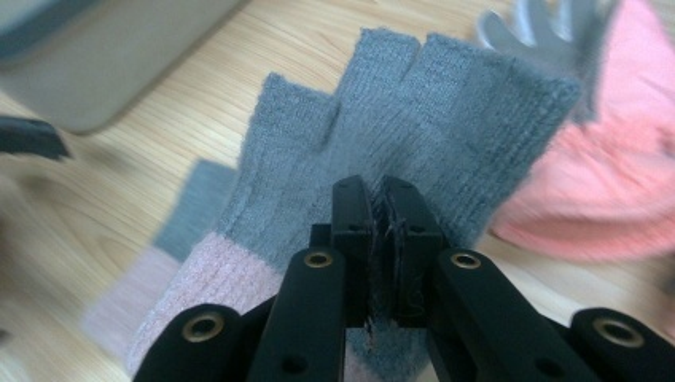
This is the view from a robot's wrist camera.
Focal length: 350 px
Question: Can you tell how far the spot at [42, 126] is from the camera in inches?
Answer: 7.0

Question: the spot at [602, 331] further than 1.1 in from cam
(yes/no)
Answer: yes

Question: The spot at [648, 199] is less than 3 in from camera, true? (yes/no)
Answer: no

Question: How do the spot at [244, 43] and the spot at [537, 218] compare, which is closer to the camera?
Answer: spot at [537, 218]

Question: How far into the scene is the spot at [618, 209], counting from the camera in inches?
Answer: 6.1

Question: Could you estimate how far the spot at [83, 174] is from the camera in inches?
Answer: 9.5

